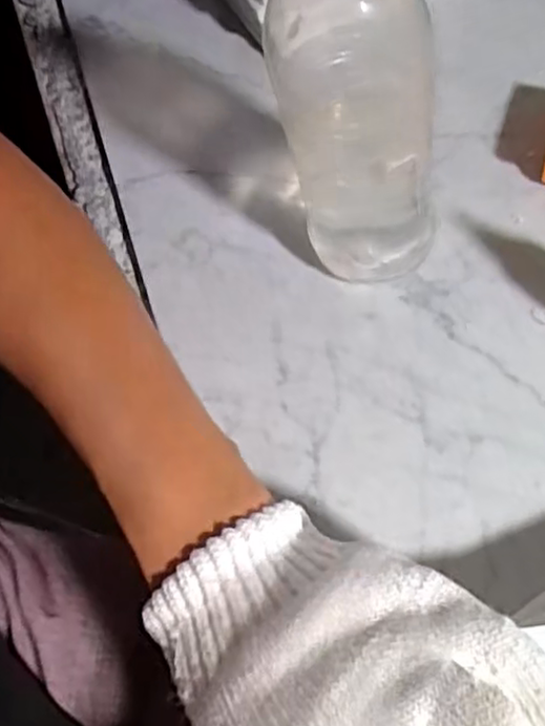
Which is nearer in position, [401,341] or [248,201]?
[401,341]

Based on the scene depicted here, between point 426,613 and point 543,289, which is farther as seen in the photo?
point 543,289

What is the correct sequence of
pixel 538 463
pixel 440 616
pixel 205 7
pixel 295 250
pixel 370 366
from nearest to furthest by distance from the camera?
pixel 440 616
pixel 538 463
pixel 370 366
pixel 295 250
pixel 205 7

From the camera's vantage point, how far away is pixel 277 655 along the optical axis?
0.744 ft

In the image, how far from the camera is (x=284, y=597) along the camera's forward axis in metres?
0.244

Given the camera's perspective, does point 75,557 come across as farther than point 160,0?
No

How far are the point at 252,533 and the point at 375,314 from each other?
13.8 cm

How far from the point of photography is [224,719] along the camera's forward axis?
0.758ft

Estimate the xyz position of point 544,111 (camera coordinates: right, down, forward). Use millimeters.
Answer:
(155, -143, 372)

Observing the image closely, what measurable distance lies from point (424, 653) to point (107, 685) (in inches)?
8.44

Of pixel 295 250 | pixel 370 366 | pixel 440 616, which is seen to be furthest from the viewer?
pixel 295 250

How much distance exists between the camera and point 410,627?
8.90 inches

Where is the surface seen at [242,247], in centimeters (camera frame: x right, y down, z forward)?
(-1.6, -6.4, 38.5)

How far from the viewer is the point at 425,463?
0.321m

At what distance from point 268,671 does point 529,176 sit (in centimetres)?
27.5

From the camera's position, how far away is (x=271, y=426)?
0.340 metres

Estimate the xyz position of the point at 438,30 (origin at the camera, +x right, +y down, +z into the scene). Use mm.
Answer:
(103, -207, 408)

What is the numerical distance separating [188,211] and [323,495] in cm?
18.1

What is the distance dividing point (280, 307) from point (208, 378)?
0.168ft

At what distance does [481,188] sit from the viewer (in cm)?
36.8

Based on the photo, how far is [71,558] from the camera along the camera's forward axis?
411 mm

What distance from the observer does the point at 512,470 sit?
0.311 m

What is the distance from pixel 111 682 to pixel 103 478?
155 mm
